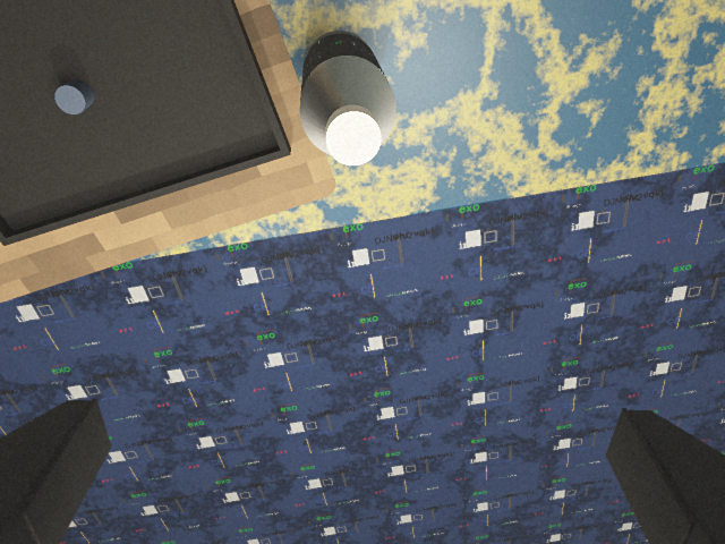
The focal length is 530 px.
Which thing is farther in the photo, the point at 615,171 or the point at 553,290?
the point at 553,290

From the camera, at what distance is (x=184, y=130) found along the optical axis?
0.45 meters

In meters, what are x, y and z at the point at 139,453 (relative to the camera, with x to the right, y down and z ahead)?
(-0.759, 0.620, 1.795)

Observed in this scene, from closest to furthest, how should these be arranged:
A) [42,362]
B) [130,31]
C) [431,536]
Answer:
[130,31]
[42,362]
[431,536]

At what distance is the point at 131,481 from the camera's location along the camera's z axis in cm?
186.6

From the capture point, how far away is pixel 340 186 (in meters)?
0.49

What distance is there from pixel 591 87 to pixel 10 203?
1.709 feet

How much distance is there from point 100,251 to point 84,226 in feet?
0.09

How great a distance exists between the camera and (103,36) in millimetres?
403

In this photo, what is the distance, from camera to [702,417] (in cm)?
192.3

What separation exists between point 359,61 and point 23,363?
1635 millimetres

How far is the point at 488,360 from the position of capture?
168.9 cm

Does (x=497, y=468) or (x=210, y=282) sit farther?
(x=497, y=468)

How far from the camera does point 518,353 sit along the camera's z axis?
168.1 centimetres

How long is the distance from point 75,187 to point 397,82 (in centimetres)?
29.6

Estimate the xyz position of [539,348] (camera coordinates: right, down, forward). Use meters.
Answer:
(0.565, 0.244, 1.678)

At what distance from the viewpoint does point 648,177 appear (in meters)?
1.38

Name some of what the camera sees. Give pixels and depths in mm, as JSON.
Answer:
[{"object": "tray", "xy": [141, 116], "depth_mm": 436}, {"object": "bottle", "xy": [346, 99], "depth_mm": 297}, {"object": "cylinder", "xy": [74, 96], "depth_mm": 405}]
